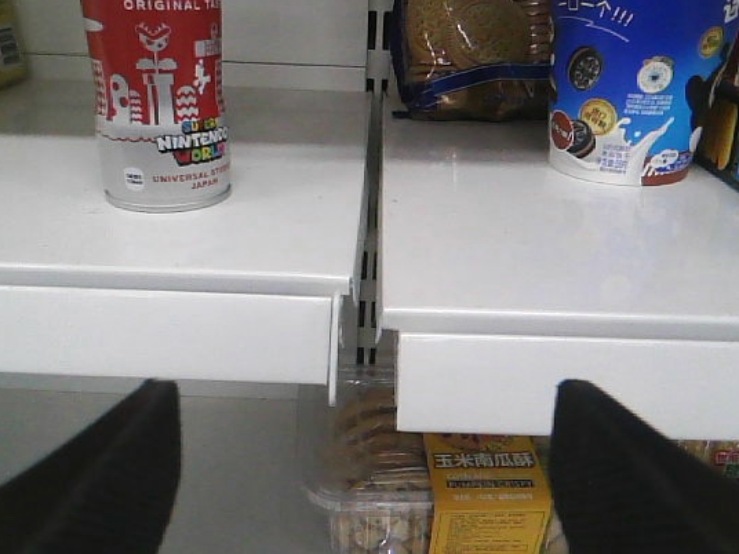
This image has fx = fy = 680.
Which is farther out, the point at (22,408) or the point at (727,177)?
(1) the point at (22,408)
(2) the point at (727,177)
Answer: (1)
Could you estimate how much farther the point at (259,22) is from the camera than the point at (210,316)?
(1) 0.29m
(2) 0.48m
Answer: (1)
How much is the distance from the point at (572,383) to the point at (210,316)?
(1) 0.61m
(2) 0.13m
(3) 0.29m
Answer: (2)
